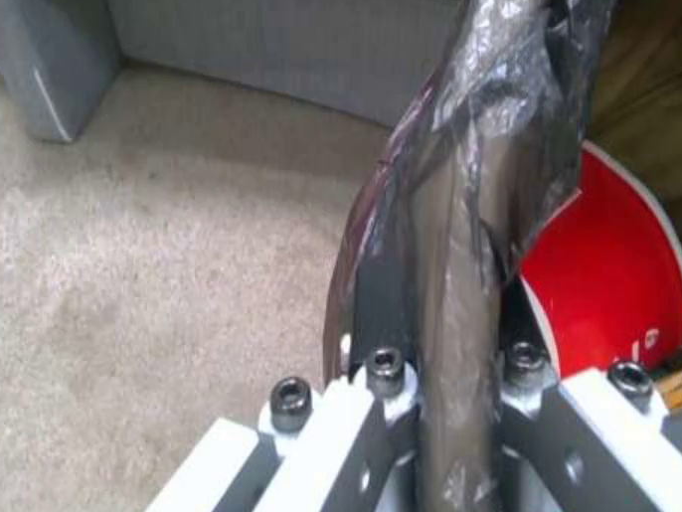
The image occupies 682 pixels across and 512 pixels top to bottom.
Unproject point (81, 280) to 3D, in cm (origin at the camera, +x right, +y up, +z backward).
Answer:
(-27.2, -1.9, -53.4)

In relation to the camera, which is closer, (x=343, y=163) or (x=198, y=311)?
(x=198, y=311)

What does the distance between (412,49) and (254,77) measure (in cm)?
23.2

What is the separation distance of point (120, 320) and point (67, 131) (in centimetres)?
23.4

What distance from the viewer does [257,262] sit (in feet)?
1.806

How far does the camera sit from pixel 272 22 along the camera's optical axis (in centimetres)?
62.4

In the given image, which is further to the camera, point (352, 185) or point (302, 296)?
point (352, 185)

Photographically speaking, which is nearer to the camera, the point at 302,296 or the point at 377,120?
the point at 302,296

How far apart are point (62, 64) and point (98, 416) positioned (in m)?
0.337

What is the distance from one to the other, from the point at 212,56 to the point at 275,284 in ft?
0.958

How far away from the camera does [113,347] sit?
1.627 ft

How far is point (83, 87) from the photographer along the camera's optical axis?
25.22 inches

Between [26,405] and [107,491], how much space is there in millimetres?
108

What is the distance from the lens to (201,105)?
0.681m

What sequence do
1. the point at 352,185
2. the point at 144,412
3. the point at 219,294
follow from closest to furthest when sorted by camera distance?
the point at 144,412, the point at 219,294, the point at 352,185

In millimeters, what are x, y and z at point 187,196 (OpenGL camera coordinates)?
(-183, 54, -597)

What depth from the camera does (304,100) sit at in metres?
0.684

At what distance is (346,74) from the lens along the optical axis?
0.637m

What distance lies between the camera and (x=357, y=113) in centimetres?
66.7

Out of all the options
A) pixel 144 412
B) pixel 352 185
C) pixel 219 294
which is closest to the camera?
pixel 144 412

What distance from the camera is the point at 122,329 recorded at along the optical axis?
50.6 cm

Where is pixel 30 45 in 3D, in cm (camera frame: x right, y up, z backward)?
(-34.5, 17.7, -56.0)

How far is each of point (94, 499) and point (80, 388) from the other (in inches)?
3.42
